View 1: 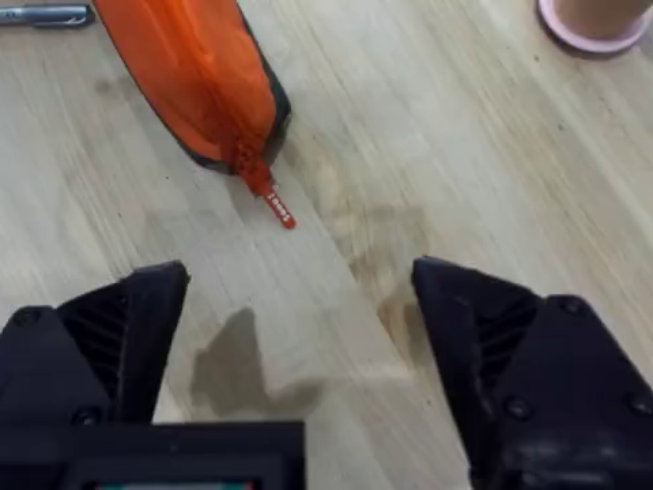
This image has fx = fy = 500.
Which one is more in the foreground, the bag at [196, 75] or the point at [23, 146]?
the bag at [196, 75]
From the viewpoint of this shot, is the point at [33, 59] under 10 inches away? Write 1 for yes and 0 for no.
0
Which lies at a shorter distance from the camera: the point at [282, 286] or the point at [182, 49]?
the point at [182, 49]
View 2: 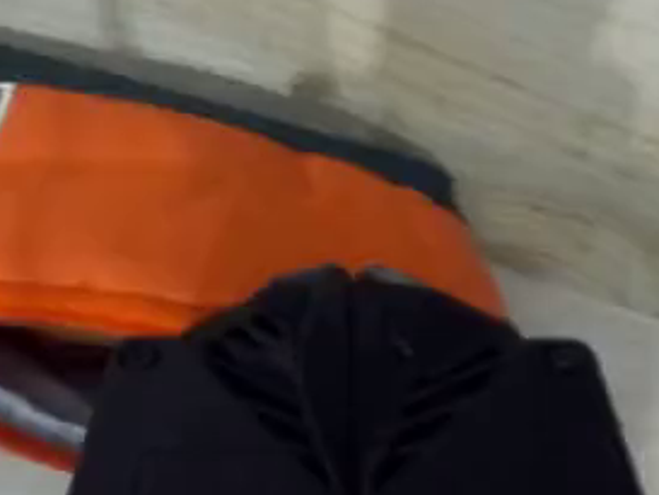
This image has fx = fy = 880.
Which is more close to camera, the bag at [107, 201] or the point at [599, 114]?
the bag at [107, 201]
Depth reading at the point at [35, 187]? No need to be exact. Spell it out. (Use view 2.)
nine inches
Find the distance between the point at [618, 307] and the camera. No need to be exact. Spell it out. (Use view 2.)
twelve inches
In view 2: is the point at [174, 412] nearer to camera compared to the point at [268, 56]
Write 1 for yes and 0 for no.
1
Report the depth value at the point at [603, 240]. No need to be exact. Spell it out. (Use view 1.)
thirteen inches
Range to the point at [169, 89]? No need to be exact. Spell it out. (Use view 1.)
eleven inches
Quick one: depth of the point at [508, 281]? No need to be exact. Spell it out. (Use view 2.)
twelve inches
